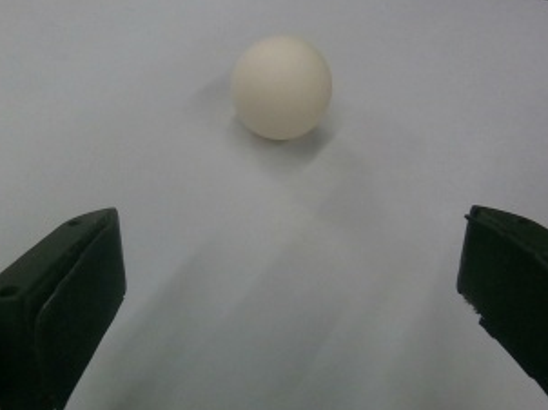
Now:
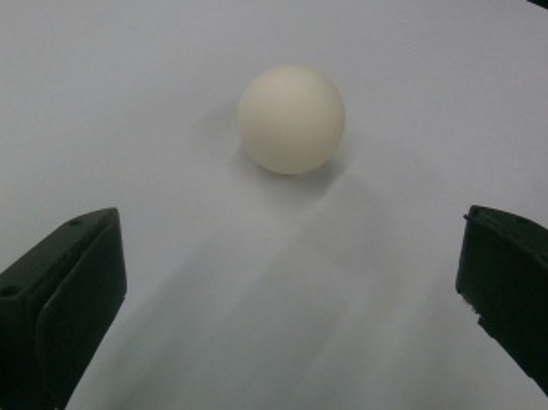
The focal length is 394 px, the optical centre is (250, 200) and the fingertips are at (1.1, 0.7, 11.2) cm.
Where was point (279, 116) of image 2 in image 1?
[271, 82]
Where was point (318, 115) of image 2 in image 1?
[307, 84]
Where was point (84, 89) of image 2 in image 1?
[84, 69]
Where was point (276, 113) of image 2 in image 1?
[268, 80]
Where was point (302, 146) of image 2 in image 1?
[292, 110]
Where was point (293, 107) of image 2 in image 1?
[283, 74]
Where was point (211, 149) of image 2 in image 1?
[207, 121]
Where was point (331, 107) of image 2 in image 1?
[319, 76]
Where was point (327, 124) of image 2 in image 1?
[315, 92]
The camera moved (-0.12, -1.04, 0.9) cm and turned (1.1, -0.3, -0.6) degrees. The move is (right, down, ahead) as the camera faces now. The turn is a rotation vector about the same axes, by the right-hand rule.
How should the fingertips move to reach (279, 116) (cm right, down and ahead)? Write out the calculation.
Match in image 1: (271, 82)
Lens distortion: small
With the camera's turn undone = (271, 82) rotated by (-1.1, 0.3, 0.6) degrees = (274, 90)
Parallax in y = 90 − 116 = -26 px
Pixels from centre = 90 − 200 = -110 px
Depth = (focal length × move down − pixels from centre × move ahead) / parallax = (394 × (-1.04) − (-110) × 0.9) / (-26) = (-409.76 − (-99)) / (-26) = -310.76 / (-26) = 12.0 cm
Right of the camera = (x − centre x) × depth / focal length = (279 − 250) × 12.0 / 394 = 0.9 cm
Down from the camera = (y − centre y) × depth / focal length = (116 − 200) × 12.0 / 394 = -2.6 cm
Offset = (right, down, depth) − fingertips = (0.9, -2.6, 12.0) − (1.1, 0.7, 11.2) = (-0.2, -3.3, 0.8) cm
Would closing now pinch that exact spot? no
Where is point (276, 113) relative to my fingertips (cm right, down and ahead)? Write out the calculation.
Match in image 1: (268, 80)
Lens distortion: small
With the camera's turn undone = (268, 80) rotated by (-1.1, 0.3, 0.6) degrees = (271, 88)
Parallax in y = 88 − 113 = -25 px
Pixels from centre = 88 − 200 = -112 px
Depth = (focal length × move down − pixels from centre × move ahead) / parallax = (394 × (-1.04) − (-112) × 0.9) / (-25) = (-409.76 − (-100.8)) / (-25) = -308.96 / (-25) = 12.4 cm
Right of the camera = (x − centre x) × depth / focal length = (276 − 250) × 12.4 / 394 = 0.8 cm
Down from the camera = (y − centre y) × depth / focal length = (113 − 200) × 12.4 / 394 = -2.7 cm
Offset = (right, down, depth) − fingertips = (0.8, -2.7, 12.4) − (1.1, 0.7, 11.2) = (-0.3, -3.4, 1.2) cm
Would closing now pinch that exact spot? no
